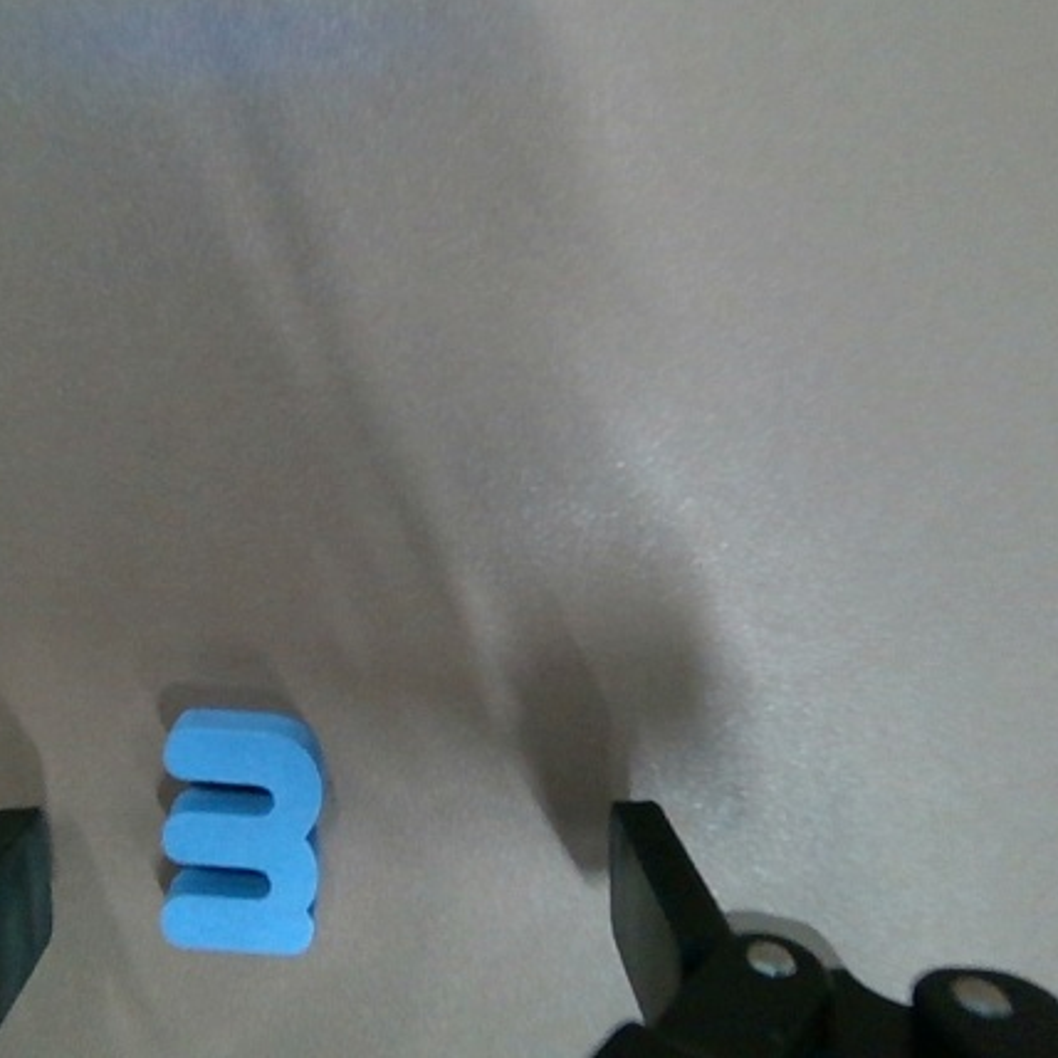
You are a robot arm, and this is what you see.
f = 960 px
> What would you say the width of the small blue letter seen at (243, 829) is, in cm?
2.3 cm
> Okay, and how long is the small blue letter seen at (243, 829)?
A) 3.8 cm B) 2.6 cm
A
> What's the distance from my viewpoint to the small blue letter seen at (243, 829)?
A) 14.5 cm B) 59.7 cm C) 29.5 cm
A
